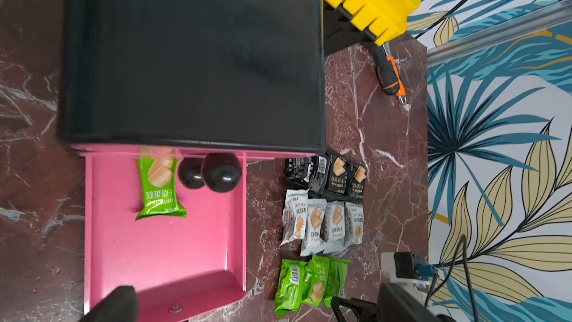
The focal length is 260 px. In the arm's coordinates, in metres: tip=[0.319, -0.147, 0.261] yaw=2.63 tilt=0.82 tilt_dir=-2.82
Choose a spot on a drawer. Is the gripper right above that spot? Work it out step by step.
Drawer: at (169, 262)
Where the gripper would land: (131, 218)
Error right in the picture ≈ 0.045 m
Error up in the picture ≈ -0.053 m
Picture right, in the arm's axes = (cos(yaw), sin(yaw)) = (cos(2.63), sin(2.63)) = (-0.872, 0.490)
Picture up, in the arm's axes = (-sin(yaw), cos(yaw)) = (-0.490, -0.872)
Move = error right · picture right + error up · picture up = 0.045 · (-0.872, 0.490) + (-0.053) · (-0.490, -0.872) = (-0.013, 0.068) m
New position = tip + move = (0.319, -0.147) + (-0.013, 0.068) = (0.306, -0.079) m
Length of the move = √((-0.013)² + 0.068²) = 0.069 m
Lined up (within 0.02 m)? 0.069 ≥ 0.02, so no
